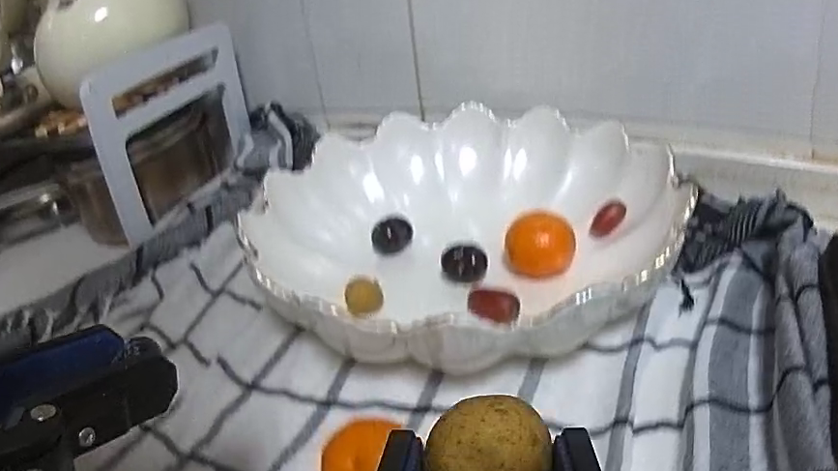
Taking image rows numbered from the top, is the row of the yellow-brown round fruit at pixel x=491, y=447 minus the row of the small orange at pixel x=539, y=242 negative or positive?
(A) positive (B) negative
A
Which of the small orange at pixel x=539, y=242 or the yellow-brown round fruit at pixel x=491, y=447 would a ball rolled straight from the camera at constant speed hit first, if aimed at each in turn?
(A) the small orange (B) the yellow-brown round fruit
B
